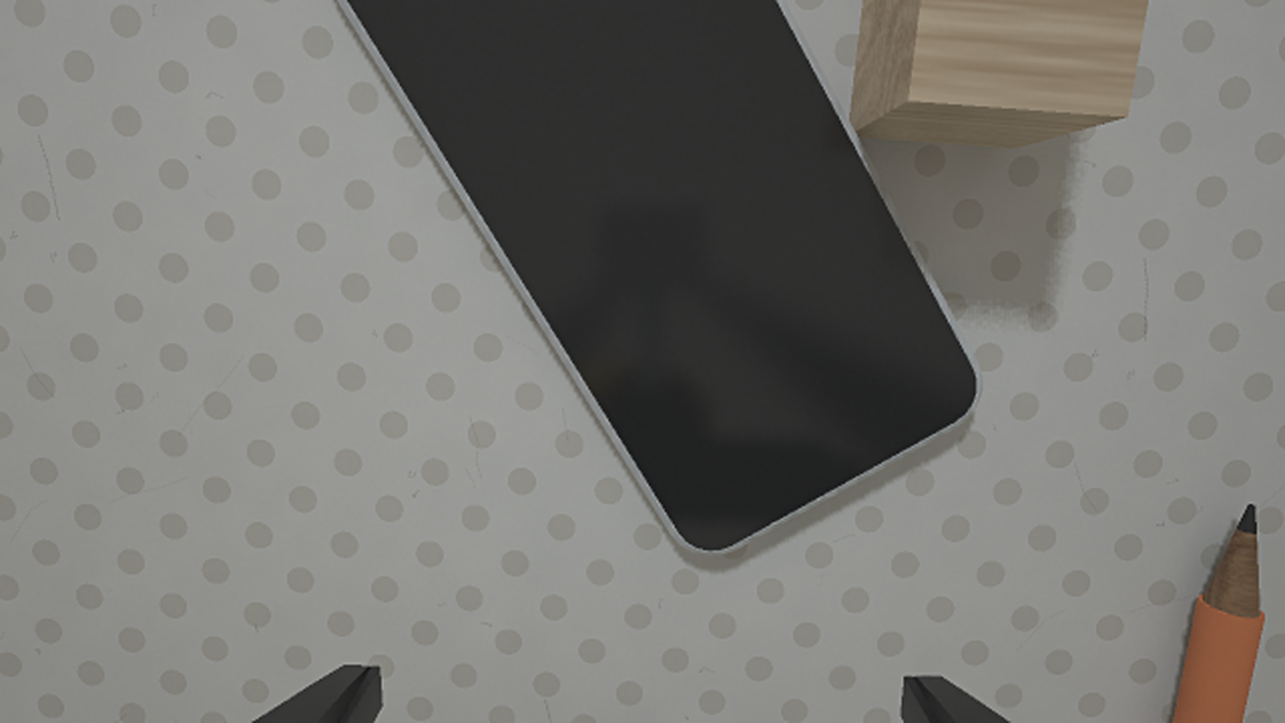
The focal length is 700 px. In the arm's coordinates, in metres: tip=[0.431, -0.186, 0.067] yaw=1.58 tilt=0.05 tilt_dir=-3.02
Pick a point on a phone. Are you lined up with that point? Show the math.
Phone: pixel (689, 242)
Spot straight below the gripper: (643, 596)
Error right in the image ≈ 0.009 m
Error up in the image ≈ 0.083 m
Image right, in the arm's axes = (cos(yaw), sin(yaw)) = (cos(1.58), sin(1.58)) = (-0.009, 1.000)
Image up, in the arm's axes = (-sin(yaw), cos(yaw)) = (-1.000, -0.009)
Move = error right × image right + error up × image up = 0.009 × (-0.009, 1.000) + 0.083 × (-1.000, -0.009) = (-0.083, 0.008) m
New position = tip + move = (0.431, -0.186) + (-0.083, 0.008) = (0.348, -0.178) m
Distance to move = √((-0.083)² + 0.008²) = 0.083 m
Lined up (within 0.02 m)? 0.083 ≥ 0.02, so no
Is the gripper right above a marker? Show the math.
Marker: pixel (1225, 635)
Spot straight below the gripper: (643, 596)
Error right in the image ≈ 0.130 m
Error up in the image ≈ -0.001 m
Image right, in the arm's axes = (cos(yaw), sin(yaw)) = (cos(1.58), sin(1.58)) = (-0.009, 1.000)
Image up, in the arm's axes = (-sin(yaw), cos(yaw)) = (-1.000, -0.009)
Move = error right × image right + error up × image up = 0.130 × (-0.009, 1.000) + (-0.001) × (-1.000, -0.009) = (0.000, 0.130) m
New position = tip + move = (0.431, -0.186) + (0.000, 0.130) = (0.431, -0.056) m
Distance to move = √(0.000² + 0.130²) = 0.130 m
Lined up (within 0.02 m)? 0.130 ≥ 0.02, so no
